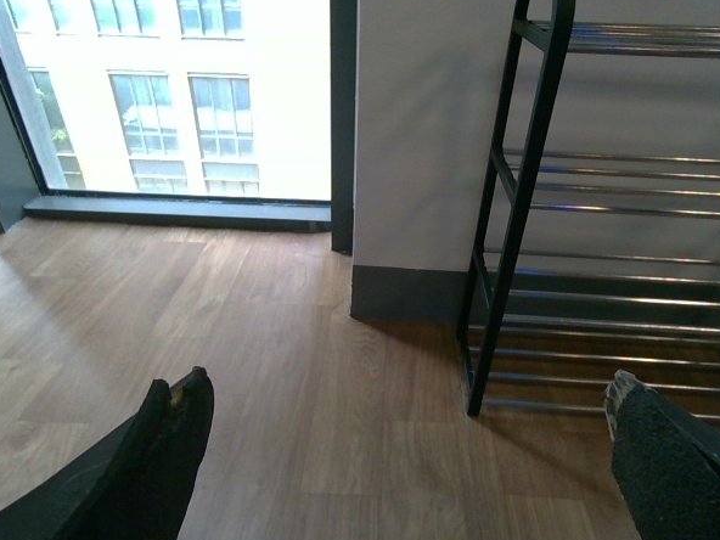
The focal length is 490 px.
<question>Is point (468, 473) nearer than 100 cm to the camera or not? (yes/no)</question>
<answer>Yes.</answer>
<question>Along the viewing direction, how far away is point (56, 483) in cm?</question>
<answer>6.4 cm.</answer>
<question>Find out if point (271, 436) is farther than 100 cm from the camera
(yes/no)</question>
<answer>No.</answer>
<question>Compare point (202, 265) with point (530, 528): which one is closer to the camera?</question>
<answer>Point (530, 528).</answer>
<question>Tell me the depth offset from point (630, 443) to point (397, 444). Report lengths in cm.</question>
<answer>59.6 cm.</answer>
